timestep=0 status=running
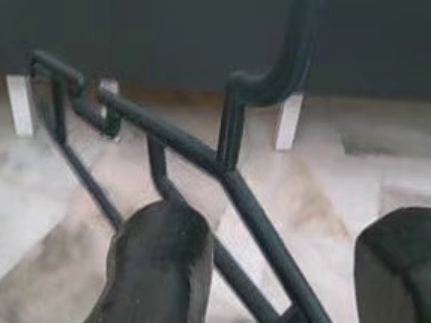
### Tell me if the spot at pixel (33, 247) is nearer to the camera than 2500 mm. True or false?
true

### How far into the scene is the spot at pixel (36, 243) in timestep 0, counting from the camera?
The camera's distance to the spot at pixel (36, 243) in timestep 0 comes out to 1111 mm.

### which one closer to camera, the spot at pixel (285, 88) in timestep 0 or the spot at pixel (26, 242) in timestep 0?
Looking at the spot at pixel (285, 88) in timestep 0 and the spot at pixel (26, 242) in timestep 0, the camera sits closer to the spot at pixel (285, 88) in timestep 0.

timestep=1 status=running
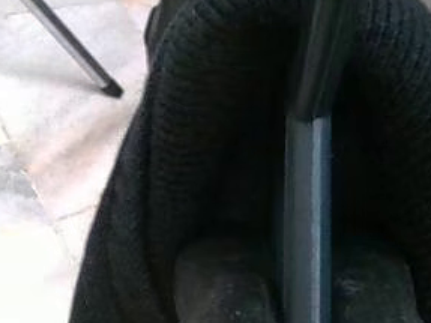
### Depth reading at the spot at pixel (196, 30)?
The depth of the spot at pixel (196, 30) is 76 mm.

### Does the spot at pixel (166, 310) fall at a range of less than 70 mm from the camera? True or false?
false

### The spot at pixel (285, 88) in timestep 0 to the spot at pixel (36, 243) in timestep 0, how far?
Taking depth into account, the spot at pixel (285, 88) in timestep 0 and the spot at pixel (36, 243) in timestep 0 are 1046 mm apart.

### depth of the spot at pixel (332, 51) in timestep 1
The spot at pixel (332, 51) in timestep 1 appears at a camera distance of 68 mm.

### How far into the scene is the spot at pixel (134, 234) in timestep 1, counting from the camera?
The distance between the lens and the spot at pixel (134, 234) in timestep 1 is 94 mm.

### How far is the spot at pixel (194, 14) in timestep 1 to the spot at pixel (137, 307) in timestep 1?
The spot at pixel (137, 307) in timestep 1 lies at a distance from the spot at pixel (194, 14) in timestep 1 of about 48 mm.

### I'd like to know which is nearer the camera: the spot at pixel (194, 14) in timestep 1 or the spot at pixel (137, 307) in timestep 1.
Measured from the camera, the closer of the spot at pixel (194, 14) in timestep 1 and the spot at pixel (137, 307) in timestep 1 is the spot at pixel (194, 14) in timestep 1.

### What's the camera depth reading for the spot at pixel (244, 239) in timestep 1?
The spot at pixel (244, 239) in timestep 1 appears at a camera distance of 85 mm.

